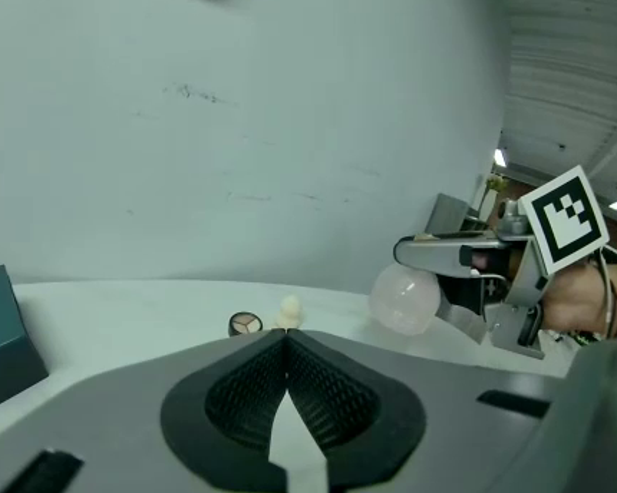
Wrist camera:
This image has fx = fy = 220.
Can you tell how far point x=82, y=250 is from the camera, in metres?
0.234 m
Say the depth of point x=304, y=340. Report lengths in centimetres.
9.6 cm
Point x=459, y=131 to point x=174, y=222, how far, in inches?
43.3 in
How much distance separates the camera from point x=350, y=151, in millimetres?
464 mm
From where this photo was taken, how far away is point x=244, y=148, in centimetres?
32.4 cm
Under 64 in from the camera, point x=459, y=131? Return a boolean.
true
